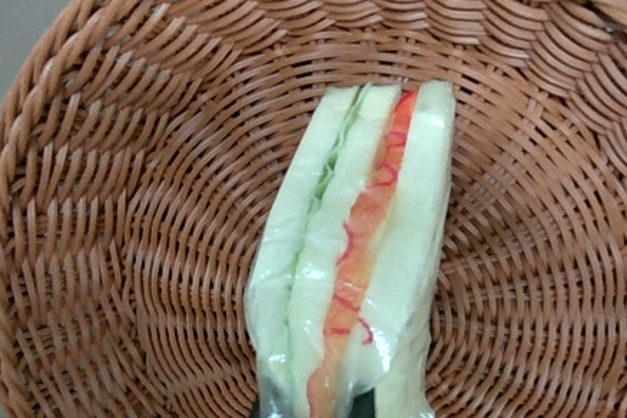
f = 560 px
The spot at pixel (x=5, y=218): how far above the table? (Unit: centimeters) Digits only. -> 5.0
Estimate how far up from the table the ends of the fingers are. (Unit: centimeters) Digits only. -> 8.5
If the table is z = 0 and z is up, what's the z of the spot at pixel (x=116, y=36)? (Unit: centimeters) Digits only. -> 4.9
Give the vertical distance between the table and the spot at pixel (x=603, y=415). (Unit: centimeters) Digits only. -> 1.5
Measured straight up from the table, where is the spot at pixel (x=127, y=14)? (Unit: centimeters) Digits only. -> 5.2
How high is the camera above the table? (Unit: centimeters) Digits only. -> 22.8
